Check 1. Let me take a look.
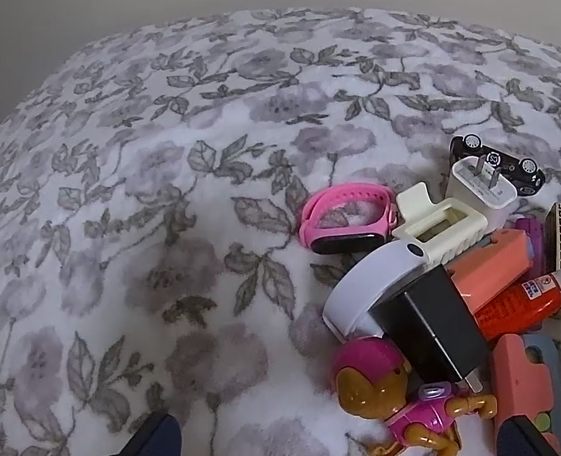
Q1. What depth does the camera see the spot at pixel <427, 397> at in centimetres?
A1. Roughly 15.2 centimeters

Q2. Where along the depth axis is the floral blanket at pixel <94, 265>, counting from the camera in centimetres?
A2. Roughly 27.7 centimeters

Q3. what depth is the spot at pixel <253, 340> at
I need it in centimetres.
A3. Roughly 21.3 centimeters

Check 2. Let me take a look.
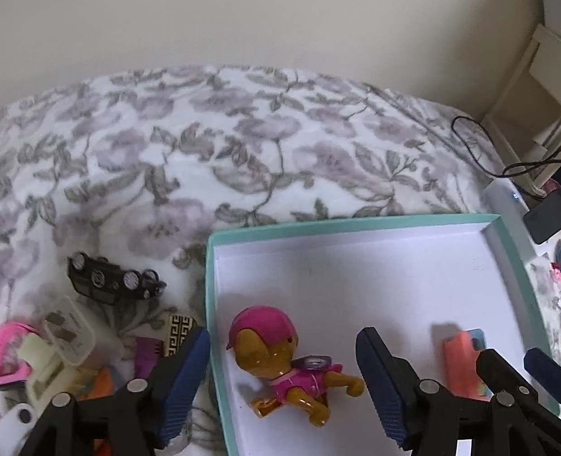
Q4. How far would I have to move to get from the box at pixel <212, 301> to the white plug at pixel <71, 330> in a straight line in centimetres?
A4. Roughly 8.9 centimeters

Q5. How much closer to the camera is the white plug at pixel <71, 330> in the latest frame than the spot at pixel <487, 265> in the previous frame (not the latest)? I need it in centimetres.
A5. 6.5 centimeters

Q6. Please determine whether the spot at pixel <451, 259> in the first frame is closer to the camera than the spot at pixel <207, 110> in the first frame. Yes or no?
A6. Yes

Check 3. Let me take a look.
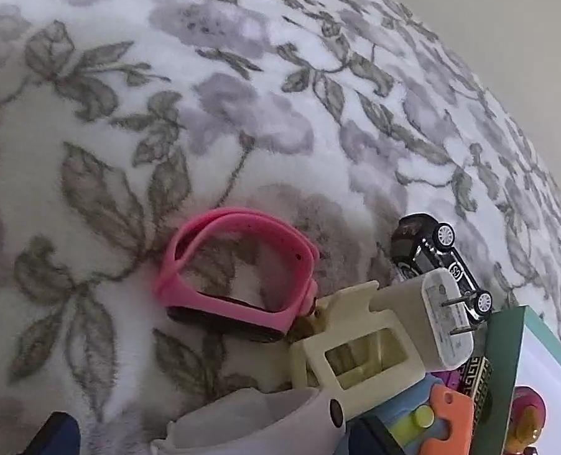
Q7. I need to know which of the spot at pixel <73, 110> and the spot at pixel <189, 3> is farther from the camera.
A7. The spot at pixel <189, 3>

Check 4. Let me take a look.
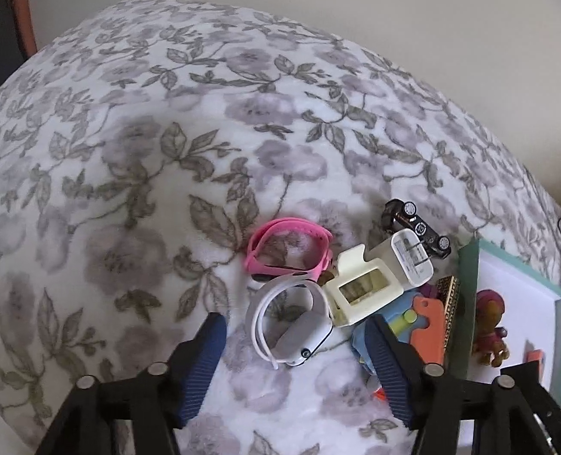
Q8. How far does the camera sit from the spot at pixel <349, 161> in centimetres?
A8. Roughly 24.9 centimeters

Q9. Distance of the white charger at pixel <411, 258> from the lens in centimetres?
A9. Roughly 17.2 centimeters

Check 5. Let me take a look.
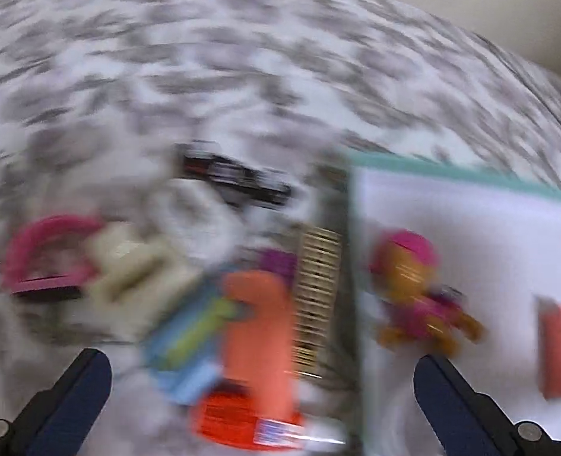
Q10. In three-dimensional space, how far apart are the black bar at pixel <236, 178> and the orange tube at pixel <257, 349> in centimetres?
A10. Roughly 9.3 centimeters

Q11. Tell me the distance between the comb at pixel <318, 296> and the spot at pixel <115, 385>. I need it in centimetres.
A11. Roughly 11.8 centimeters

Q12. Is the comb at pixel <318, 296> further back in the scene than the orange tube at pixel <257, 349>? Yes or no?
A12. Yes

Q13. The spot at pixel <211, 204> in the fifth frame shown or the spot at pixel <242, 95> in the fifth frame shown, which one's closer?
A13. The spot at pixel <211, 204> in the fifth frame shown

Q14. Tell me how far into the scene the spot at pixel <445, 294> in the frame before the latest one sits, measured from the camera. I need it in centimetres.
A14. Roughly 19.1 centimeters

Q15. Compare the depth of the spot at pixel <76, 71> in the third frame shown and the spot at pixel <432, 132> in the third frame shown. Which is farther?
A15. The spot at pixel <432, 132> in the third frame shown

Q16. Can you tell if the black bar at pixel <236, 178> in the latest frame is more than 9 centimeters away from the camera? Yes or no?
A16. Yes

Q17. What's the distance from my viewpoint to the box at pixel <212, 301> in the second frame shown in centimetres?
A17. Roughly 15.9 centimeters

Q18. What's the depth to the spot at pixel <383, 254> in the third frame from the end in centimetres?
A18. Roughly 19.9 centimeters

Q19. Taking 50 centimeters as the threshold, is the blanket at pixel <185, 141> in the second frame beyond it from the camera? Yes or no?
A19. No

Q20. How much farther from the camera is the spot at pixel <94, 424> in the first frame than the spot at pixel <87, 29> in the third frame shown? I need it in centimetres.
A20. 3.1 centimeters

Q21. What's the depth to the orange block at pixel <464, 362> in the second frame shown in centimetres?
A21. Roughly 15.4 centimeters

